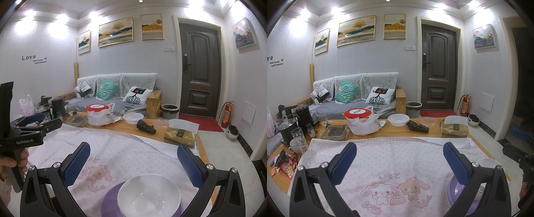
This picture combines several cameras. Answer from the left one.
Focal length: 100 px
the spot at pixel (75,132) distance from lens ... 0.569 m
distance from camera to the pink cartoon tablecloth located at (116,147) ... 0.454 m
greater camera distance (the spot at pixel (194,122), the spot at pixel (117,108)) ... The spot at pixel (194,122)
estimated depth of the spot at pixel (116,196) ... 0.208 m
spatial distance the spot at pixel (75,132) to the pink cartoon tablecloth located at (116,147) ... 0.314 m
the spot at pixel (204,157) range from camera ... 0.341 m
